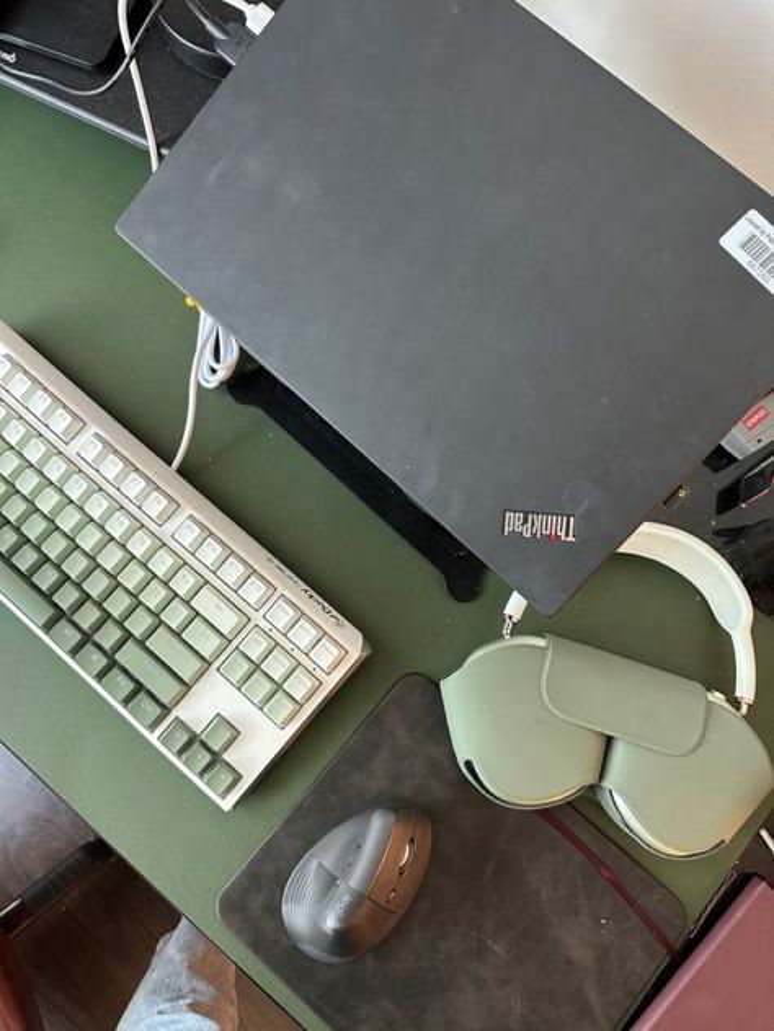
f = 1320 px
[request] Which is the far one, the keyboard keycap at (151, 672) or the thinkpad logo text at (539, 526)?
[reply] keyboard keycap
[request] Give me the depth of the spot at pixel (533, 883). Give it in inches.
[reply] 32.0
[request] How far off is the thinkpad logo text at (539, 526) from the keyboard keycap at (151, 672)? Give it in inches.
[reply] 10.6
[request] Depth to the spot at pixel (159, 628), please. Give it in inches.
[reply] 32.1
[request] Next, the distance between the spot at pixel (92, 757) and the spot at pixel (159, 628). Give it in inches.
[reply] 3.8
[request] Is the spot at pixel (92, 757) nearer than 60 inches to the camera or not? Reply YES or NO.
[reply] YES
